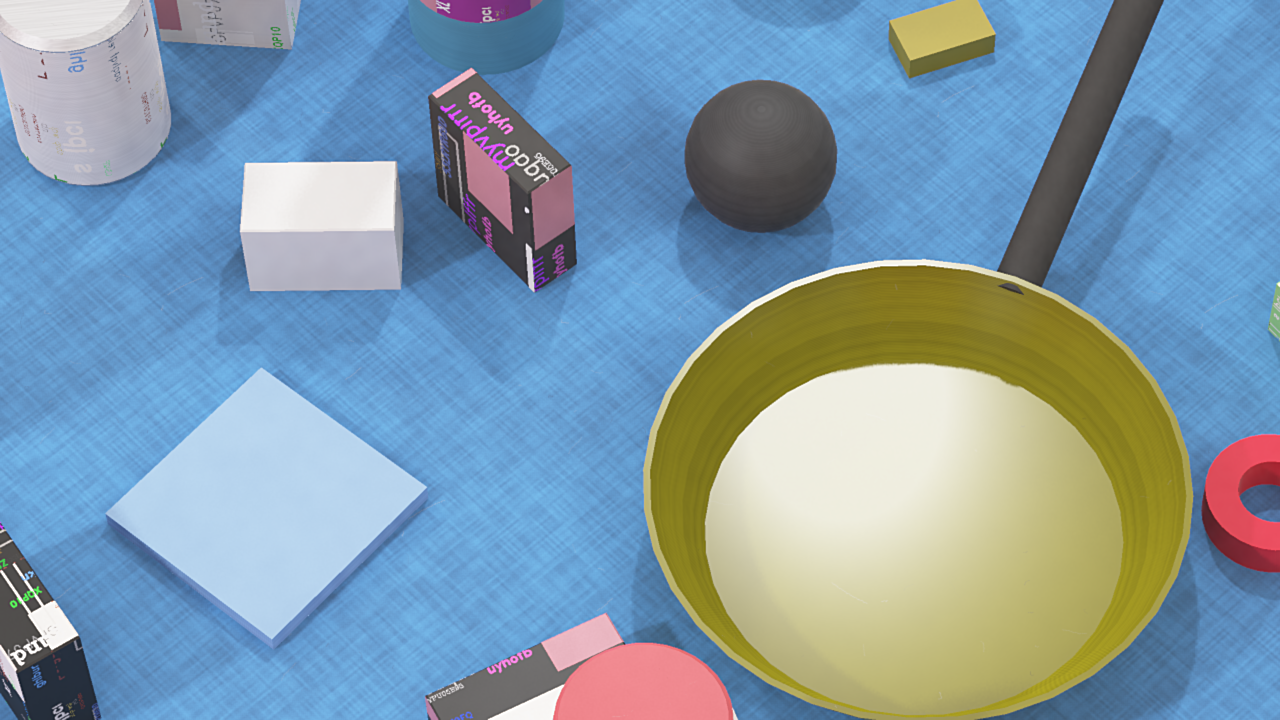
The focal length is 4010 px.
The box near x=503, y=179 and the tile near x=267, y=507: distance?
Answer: approx 0.6 ft
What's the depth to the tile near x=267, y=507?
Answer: The tile near x=267, y=507 sits about 5.9 ft away.
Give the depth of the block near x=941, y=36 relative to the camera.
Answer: Depth: 6.3 ft.
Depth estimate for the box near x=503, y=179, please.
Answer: Around 6.0 ft.
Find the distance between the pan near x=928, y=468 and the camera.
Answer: About 5.9 ft from the camera.
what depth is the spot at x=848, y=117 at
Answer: Approximately 6.3 ft.
